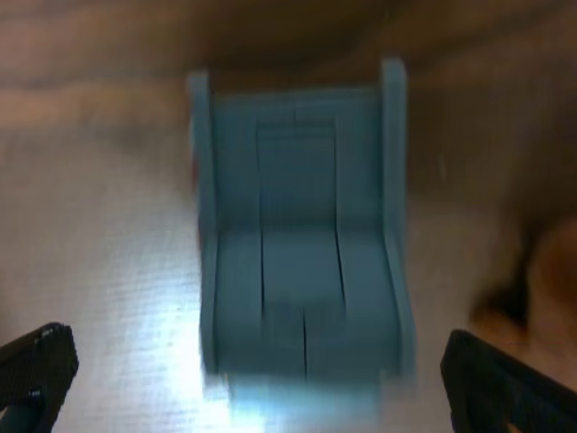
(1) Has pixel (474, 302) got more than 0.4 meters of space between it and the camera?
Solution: nope
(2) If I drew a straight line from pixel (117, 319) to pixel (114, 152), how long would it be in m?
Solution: Roughly 0.070 meters in a straight line.
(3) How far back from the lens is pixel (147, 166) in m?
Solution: I'd estimate 0.147 meters.
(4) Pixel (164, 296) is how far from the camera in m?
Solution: It's about 0.158 meters away.
